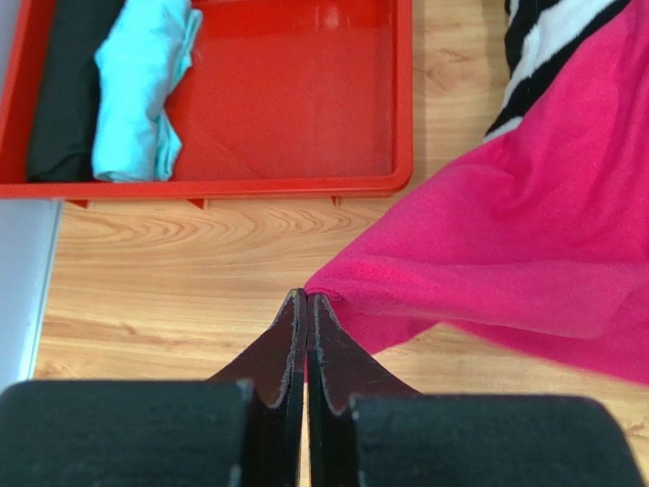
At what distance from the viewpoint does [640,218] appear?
352 mm

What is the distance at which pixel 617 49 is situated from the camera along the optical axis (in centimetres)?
34.5

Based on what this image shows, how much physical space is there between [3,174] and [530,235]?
517 millimetres

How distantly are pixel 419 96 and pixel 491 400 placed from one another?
47.7cm

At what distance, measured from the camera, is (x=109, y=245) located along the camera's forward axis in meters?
0.492

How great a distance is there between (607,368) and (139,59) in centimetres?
54.9

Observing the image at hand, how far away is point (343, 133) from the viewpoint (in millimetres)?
474

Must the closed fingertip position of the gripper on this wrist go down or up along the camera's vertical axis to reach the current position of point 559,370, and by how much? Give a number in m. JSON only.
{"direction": "down", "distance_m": 0.092}

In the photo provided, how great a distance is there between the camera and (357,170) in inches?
18.21

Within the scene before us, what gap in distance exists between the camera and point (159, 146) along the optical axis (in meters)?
0.484

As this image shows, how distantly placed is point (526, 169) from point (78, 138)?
448 millimetres

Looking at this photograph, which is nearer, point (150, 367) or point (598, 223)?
point (598, 223)

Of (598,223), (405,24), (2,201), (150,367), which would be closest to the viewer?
(598,223)

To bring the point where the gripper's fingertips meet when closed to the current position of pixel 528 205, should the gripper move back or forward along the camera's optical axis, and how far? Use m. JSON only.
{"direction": "forward", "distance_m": 0.214}

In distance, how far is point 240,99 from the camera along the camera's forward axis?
1.651ft

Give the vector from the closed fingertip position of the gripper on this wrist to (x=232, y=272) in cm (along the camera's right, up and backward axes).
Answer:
(-9.2, -1.1, -31.3)

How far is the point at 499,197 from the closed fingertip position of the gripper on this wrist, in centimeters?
26.9

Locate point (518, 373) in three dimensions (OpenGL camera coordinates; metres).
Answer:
(0.174, -0.117, -0.398)

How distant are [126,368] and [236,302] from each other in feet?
0.457

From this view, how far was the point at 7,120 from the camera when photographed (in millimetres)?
455

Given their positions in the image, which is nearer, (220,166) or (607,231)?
(607,231)

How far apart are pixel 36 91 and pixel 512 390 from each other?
1.923ft

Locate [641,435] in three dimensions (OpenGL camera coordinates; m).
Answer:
(0.266, -0.162, -0.372)

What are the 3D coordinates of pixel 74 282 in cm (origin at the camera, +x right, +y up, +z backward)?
(-28.6, -4.4, -48.8)

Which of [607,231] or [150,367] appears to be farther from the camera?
[150,367]

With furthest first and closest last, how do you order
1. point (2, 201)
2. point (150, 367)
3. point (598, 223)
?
point (2, 201)
point (150, 367)
point (598, 223)

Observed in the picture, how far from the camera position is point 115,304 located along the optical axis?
0.475 meters
